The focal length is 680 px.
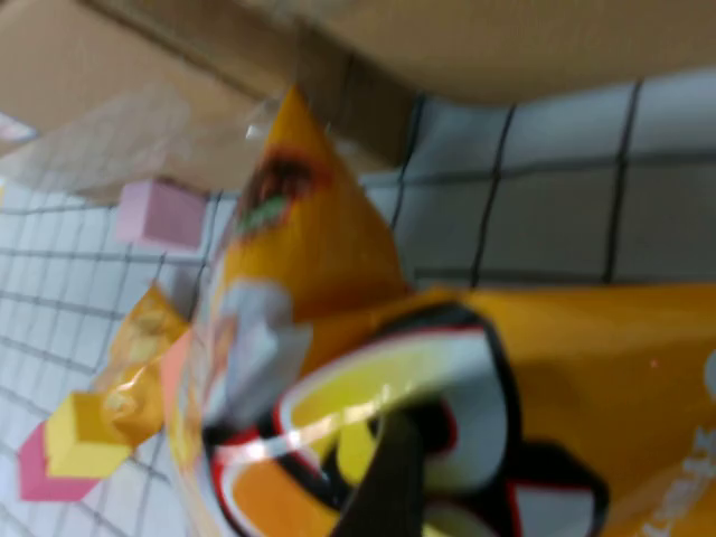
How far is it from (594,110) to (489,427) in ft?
0.52

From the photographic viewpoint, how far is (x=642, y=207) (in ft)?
0.69

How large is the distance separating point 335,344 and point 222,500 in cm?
4.0

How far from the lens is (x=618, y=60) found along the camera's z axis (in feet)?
0.69

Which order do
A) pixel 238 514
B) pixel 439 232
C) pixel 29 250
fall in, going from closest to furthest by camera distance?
1. pixel 238 514
2. pixel 439 232
3. pixel 29 250

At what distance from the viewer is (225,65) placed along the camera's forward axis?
0.22m

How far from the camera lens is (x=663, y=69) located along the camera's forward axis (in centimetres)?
21.1

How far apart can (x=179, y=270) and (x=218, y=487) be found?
0.872 ft

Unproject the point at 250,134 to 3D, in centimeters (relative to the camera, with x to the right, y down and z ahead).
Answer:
(-4.4, -6.1, 28.0)

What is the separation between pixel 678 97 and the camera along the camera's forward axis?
0.21 meters

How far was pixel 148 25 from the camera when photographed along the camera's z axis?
8.02 inches

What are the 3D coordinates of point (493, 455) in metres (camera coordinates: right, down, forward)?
(0.022, 0.028, 0.109)

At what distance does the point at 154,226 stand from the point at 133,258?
5.6 cm

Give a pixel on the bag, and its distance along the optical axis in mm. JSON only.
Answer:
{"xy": [582, 370], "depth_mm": 110}

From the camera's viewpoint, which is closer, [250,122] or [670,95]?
[670,95]

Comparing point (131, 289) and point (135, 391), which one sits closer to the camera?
point (135, 391)

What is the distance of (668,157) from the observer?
21.1 cm

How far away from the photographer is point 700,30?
0.18 m
